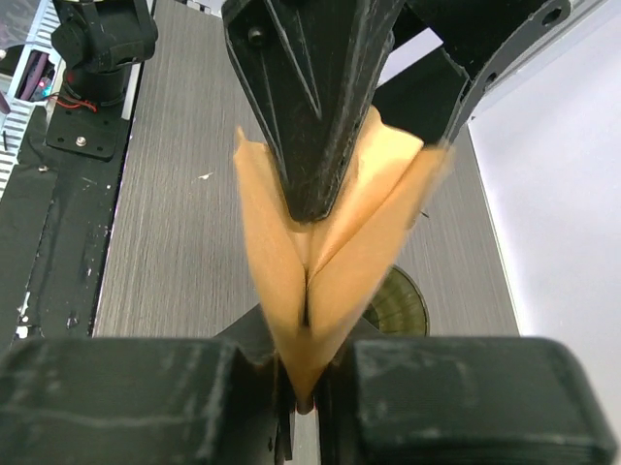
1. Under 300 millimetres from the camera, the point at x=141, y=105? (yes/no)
No
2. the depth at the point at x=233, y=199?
Roughly 521 millimetres
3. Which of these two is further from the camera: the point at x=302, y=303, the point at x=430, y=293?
The point at x=430, y=293
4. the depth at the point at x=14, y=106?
Roughly 428 millimetres
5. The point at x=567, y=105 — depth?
Roughly 732 millimetres
